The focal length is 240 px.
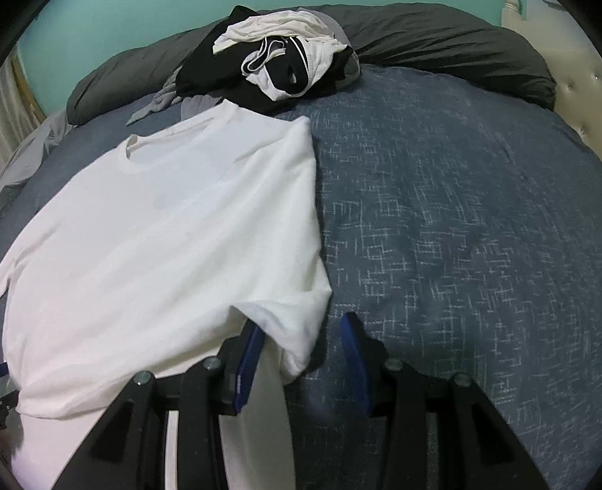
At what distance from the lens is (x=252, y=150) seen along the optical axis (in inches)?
8.34

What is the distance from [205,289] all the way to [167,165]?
6.97 inches

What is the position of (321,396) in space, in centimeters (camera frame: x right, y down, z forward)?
(1.0, 7.7, 10.5)

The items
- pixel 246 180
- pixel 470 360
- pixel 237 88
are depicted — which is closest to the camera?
pixel 470 360

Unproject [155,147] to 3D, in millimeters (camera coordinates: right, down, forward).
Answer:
(-202, -139, 267)

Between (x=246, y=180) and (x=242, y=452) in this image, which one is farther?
(x=246, y=180)

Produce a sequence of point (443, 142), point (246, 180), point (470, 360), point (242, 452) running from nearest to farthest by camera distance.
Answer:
point (242, 452) → point (470, 360) → point (246, 180) → point (443, 142)

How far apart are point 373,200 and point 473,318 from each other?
0.11m

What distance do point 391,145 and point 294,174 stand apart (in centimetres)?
11.7

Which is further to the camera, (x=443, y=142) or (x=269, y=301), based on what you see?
(x=443, y=142)

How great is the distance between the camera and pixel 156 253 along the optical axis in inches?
5.95

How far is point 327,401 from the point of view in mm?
103

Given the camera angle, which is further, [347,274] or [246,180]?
[246,180]

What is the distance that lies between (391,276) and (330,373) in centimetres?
6.6

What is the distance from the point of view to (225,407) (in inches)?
2.44

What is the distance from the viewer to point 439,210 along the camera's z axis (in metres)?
0.16

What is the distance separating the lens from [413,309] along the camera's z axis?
0.400 ft

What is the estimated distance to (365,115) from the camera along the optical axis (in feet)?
0.87

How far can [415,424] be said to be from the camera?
0.05 meters

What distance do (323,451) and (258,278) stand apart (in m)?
0.10

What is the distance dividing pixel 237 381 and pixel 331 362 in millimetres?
59

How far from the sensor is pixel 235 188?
18.0 centimetres

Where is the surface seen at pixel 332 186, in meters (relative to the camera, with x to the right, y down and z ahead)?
(0.025, -0.047, 0.186)
